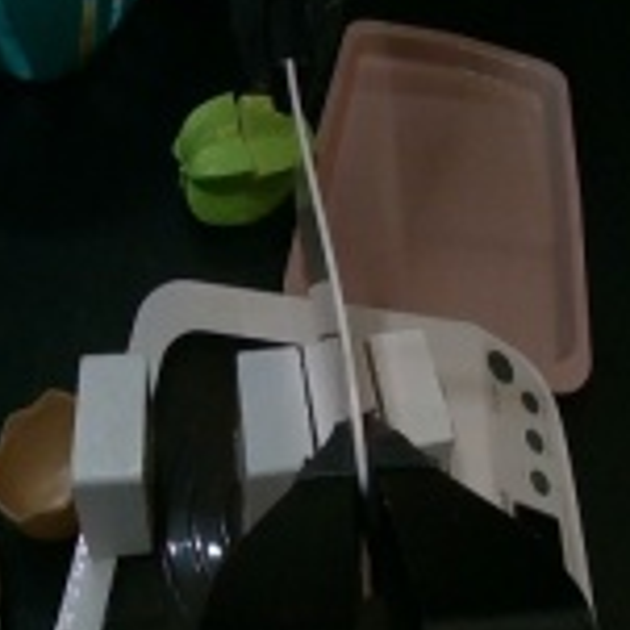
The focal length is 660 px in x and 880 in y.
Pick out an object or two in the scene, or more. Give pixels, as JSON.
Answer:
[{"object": "knife", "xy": [315, 194]}]

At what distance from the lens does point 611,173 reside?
15.59 inches

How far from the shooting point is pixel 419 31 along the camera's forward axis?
0.442 metres

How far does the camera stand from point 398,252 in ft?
1.130

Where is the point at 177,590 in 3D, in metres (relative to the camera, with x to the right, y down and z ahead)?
(-0.044, 0.066, 0.208)

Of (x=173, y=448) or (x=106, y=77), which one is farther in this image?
(x=106, y=77)

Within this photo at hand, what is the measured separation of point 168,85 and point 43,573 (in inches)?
9.53

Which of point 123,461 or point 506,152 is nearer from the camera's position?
point 123,461

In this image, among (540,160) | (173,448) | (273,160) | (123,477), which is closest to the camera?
(123,477)

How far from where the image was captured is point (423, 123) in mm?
404

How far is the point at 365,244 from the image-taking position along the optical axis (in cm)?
34.5

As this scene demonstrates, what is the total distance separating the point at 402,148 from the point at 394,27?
0.090m

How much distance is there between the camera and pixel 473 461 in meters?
0.242

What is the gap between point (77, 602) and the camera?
20.2cm

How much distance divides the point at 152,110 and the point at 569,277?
24.6cm

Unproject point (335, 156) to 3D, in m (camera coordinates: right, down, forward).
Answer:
(0.012, -0.068, 0.380)

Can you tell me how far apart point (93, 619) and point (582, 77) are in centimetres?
40.2

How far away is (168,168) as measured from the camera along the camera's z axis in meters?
0.366
